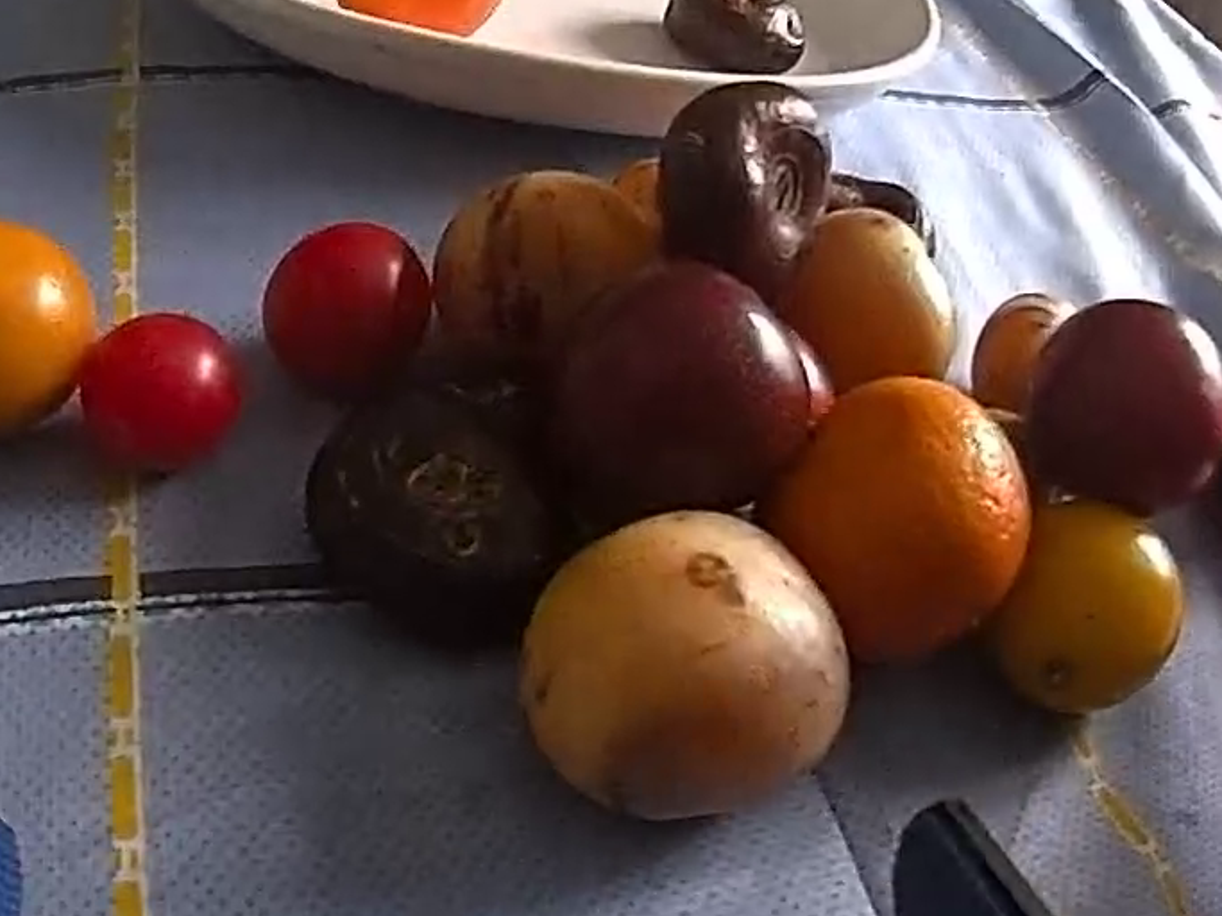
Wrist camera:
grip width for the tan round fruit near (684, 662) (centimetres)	4.3
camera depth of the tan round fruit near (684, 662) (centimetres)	13.5
